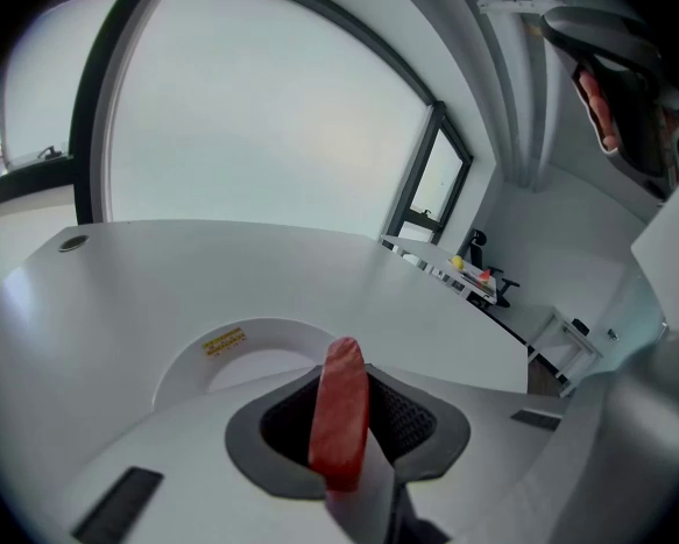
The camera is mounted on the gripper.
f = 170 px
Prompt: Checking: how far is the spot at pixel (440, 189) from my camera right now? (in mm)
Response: Approx. 1472 millimetres

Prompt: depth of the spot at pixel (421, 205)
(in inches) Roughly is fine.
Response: Approx. 56 inches

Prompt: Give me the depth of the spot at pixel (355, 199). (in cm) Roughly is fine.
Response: Approx. 104 centimetres

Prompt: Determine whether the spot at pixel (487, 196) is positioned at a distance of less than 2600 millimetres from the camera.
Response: Yes

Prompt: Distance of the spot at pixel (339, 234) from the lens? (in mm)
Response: Approx. 584 millimetres

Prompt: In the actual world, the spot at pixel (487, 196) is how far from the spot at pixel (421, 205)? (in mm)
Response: Approx. 933 millimetres

